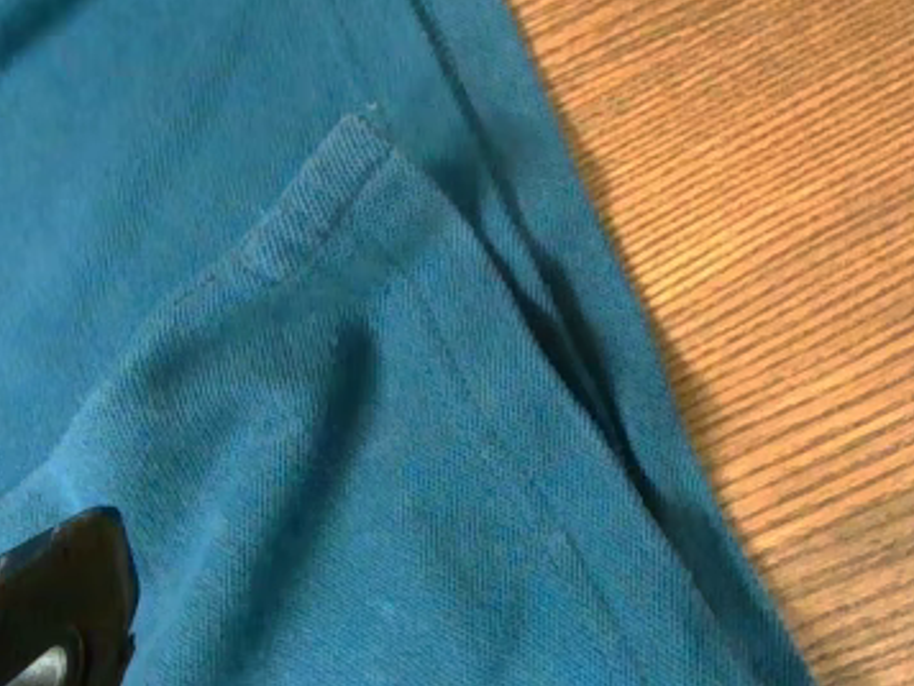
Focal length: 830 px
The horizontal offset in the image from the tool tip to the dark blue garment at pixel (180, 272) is 8.9 centimeters left.
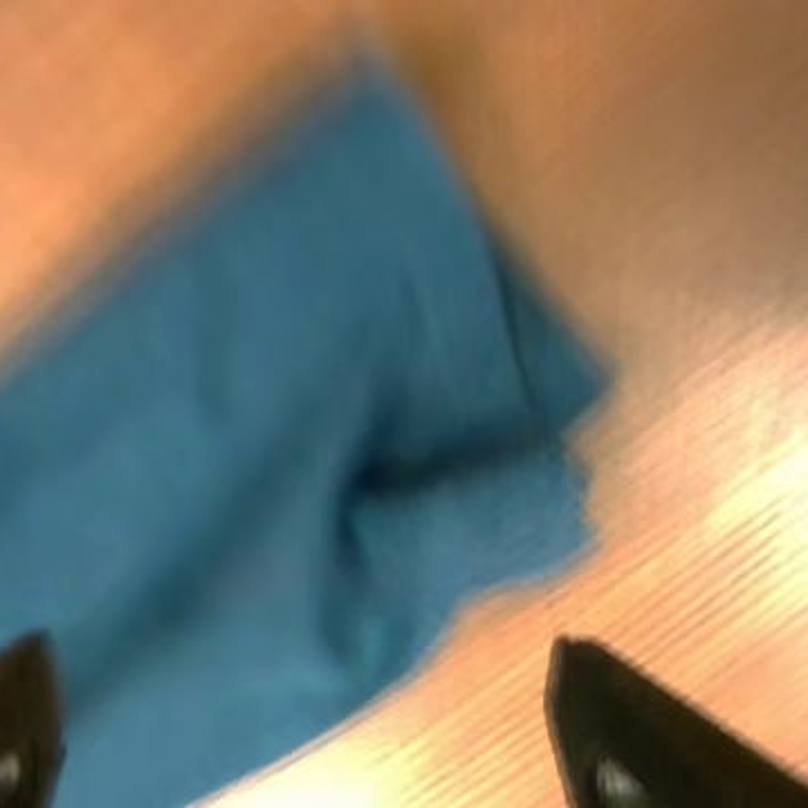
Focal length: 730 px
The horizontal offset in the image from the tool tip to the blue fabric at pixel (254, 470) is 2.1 centimeters left.
